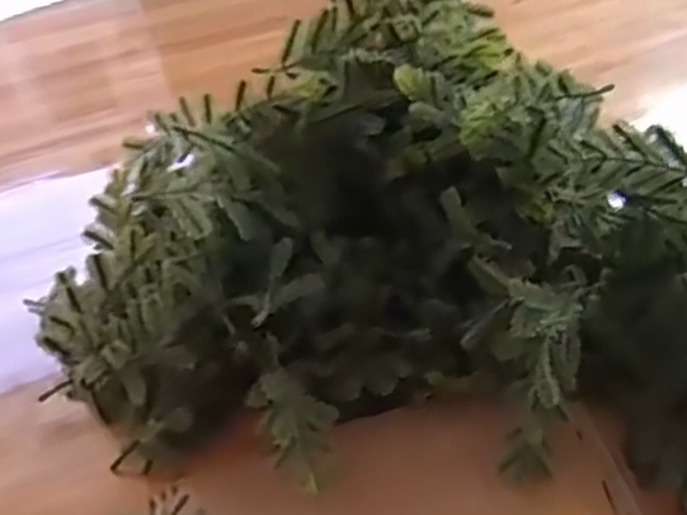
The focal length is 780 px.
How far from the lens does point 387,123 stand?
493 mm

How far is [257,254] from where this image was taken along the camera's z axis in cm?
48.4

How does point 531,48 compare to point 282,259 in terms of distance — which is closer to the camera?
point 282,259

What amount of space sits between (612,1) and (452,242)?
539mm

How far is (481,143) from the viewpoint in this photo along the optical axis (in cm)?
45.3

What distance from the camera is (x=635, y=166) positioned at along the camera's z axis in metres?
0.46

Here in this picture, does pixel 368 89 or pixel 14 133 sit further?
pixel 14 133

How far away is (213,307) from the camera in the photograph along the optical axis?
47.9cm

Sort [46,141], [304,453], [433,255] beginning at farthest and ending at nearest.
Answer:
[46,141] > [433,255] > [304,453]

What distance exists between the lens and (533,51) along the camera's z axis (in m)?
0.84

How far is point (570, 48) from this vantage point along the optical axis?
2.691 ft

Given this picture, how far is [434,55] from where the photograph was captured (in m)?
0.50

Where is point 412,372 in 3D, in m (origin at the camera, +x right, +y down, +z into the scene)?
(0.041, 0.069, 0.460)

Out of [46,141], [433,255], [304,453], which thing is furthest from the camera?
[46,141]

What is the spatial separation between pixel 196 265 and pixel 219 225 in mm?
29

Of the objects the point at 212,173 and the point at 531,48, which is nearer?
the point at 212,173

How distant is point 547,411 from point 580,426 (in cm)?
4.9

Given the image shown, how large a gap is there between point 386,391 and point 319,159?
160mm

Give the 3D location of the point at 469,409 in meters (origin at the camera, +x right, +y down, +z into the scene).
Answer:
(0.075, 0.090, 0.452)

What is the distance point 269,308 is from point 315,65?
0.18 m

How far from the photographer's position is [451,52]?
499mm

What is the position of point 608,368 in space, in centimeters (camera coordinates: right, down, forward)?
(16.3, 6.8, 45.7)

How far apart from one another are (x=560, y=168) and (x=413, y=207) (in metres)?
0.10
